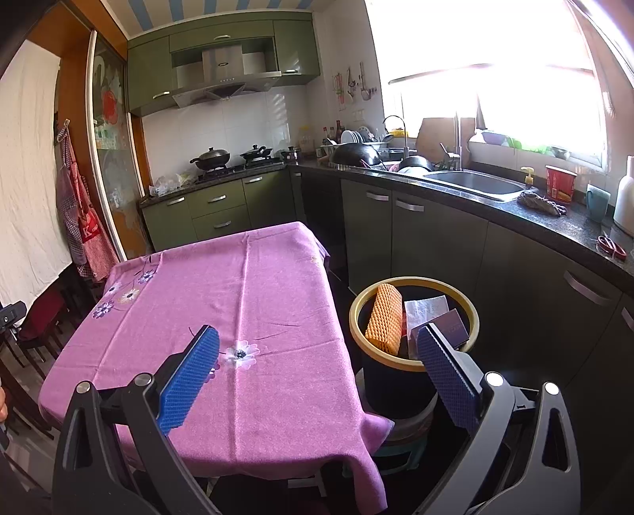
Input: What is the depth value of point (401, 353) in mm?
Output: By my estimate, point (401, 353) is 390 mm from the camera.
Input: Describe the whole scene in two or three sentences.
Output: A kitchen with green cabinets has a stove under a range hood on the far side and a dark counter with a metal sink beneath a bright window. A table covered with a pinkish-purple flowered cloth stands on the left, next to a dark bin with a yellow rim that has an orange netted item and other things in it. An open two-jawed gripper reaches in from the bottom.
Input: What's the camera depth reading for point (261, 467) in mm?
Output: The distance from the camera to point (261, 467) comes out to 166 mm.
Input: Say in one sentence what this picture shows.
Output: A gripper with blue pads is open in a kitchen, in front of a cloth-covered table and a bin with a yellow rim.
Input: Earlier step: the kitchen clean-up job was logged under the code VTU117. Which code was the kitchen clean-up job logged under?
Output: The job was logged under the code VTU117.
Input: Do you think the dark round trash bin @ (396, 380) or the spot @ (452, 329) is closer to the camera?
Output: Between the dark round trash bin @ (396, 380) and the spot @ (452, 329), the one that comes first in depth is the spot @ (452, 329).
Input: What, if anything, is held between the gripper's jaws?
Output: Nothing
